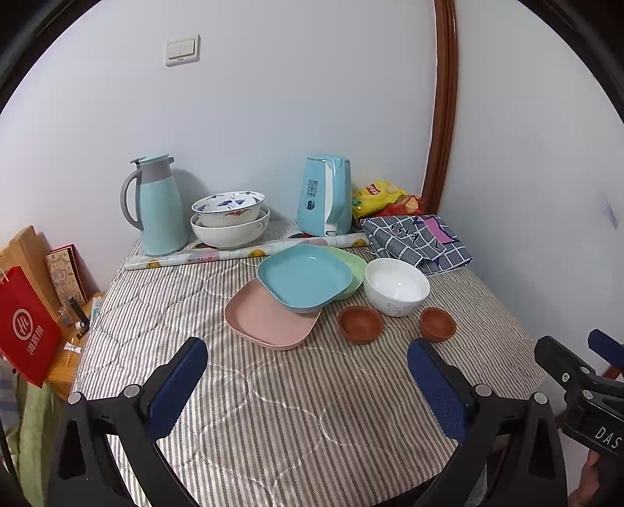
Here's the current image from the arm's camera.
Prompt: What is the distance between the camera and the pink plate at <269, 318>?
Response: Around 378mm.

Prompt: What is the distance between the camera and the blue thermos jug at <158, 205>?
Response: Around 447mm.

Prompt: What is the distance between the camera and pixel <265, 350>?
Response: Around 334mm.

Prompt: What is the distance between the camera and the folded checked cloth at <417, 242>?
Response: Around 548mm.

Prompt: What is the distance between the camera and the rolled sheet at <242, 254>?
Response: Around 508mm.

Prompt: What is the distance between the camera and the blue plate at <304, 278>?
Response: Around 416mm.

